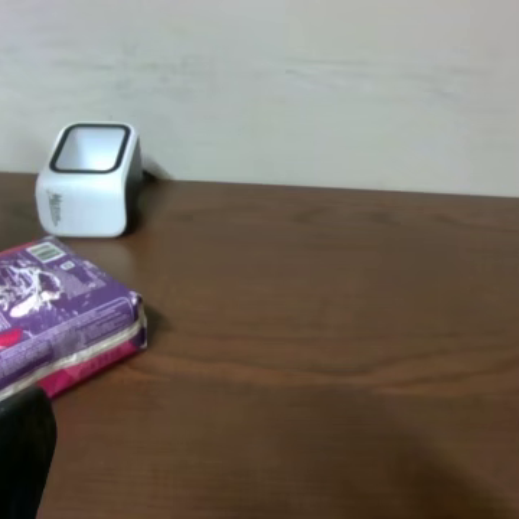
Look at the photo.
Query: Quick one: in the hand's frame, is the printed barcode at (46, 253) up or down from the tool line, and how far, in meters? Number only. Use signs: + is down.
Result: 0.071
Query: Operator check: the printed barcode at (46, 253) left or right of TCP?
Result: left
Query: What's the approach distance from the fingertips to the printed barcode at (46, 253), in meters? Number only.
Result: 0.247
